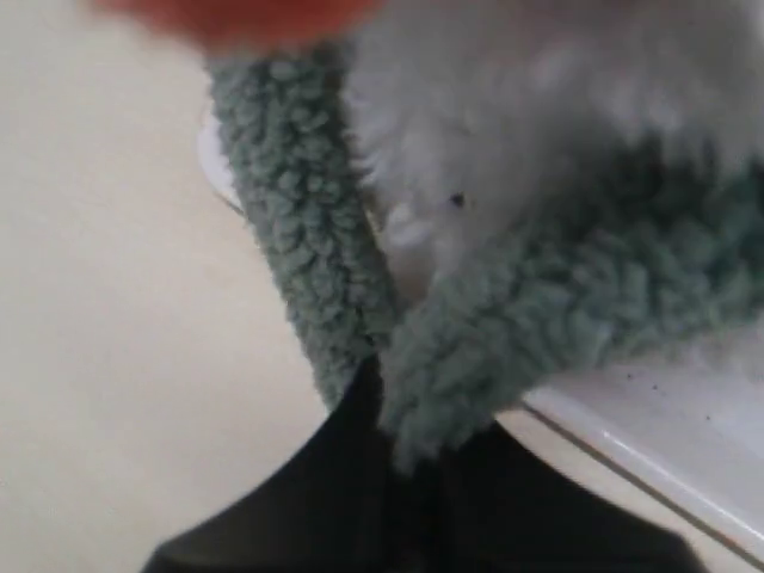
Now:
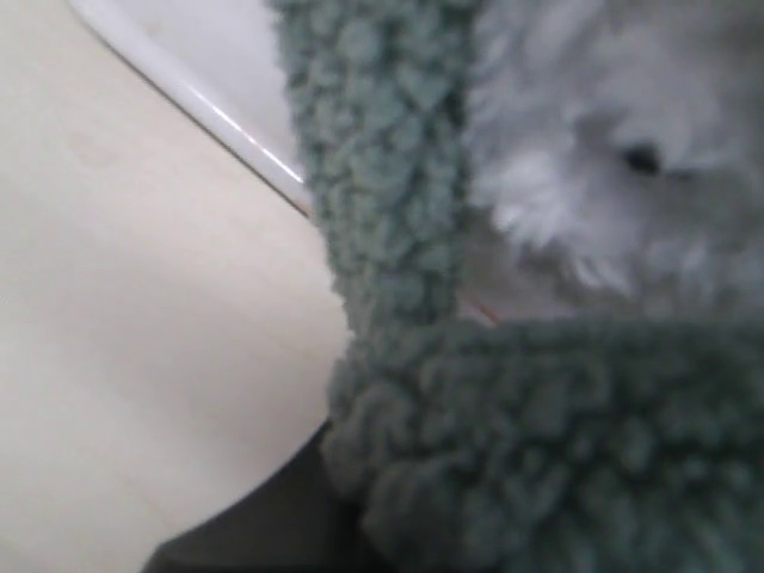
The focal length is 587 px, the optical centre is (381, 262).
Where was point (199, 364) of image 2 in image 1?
[291, 423]
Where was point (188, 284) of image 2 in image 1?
[281, 361]
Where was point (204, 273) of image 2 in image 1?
[293, 352]
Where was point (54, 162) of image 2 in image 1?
[191, 286]
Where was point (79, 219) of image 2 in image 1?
[207, 323]
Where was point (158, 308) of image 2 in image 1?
[260, 382]
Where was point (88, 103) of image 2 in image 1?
[213, 243]
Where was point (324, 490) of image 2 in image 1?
on the gripper
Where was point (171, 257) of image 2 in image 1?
[269, 342]
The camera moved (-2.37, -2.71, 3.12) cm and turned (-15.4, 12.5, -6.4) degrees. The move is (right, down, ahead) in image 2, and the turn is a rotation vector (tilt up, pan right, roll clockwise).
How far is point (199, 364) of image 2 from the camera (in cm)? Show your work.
Same point in image 1: (291, 423)
Lens distortion: small
Without the rotation = (291, 423) rotated by (15.4, -12.5, 6.4) degrees = (149, 247)
Disparity in y = 247 - 364 = -117 px
Pixels from centre = 247 - 262 = -15 px
Depth = (focal length · move down - pixels from centre · move ahead) / disparity = (587 · (-2.71) - (-15) · 3.12) / (-117) = (-1590.77 - (-46.8)) / (-117) = -1543.97 / (-117) = 13.2 cm
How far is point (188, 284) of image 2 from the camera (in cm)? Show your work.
Same point in image 1: (281, 361)
Lens distortion: small
Without the rotation = (281, 361) rotated by (15.4, -12.5, 6.4) degrees = (140, 183)
Disparity in y = 183 - 284 = -101 px
Pixels from centre = 183 - 262 = -79 px
Depth = (focal length · move down - pixels from centre · move ahead) / disparity = (587 · (-2.71) - (-79) · 3.12) / (-101) = (-1590.77 - (-246.48)) / (-101) = -1344.29 / (-101) = 13.3 cm
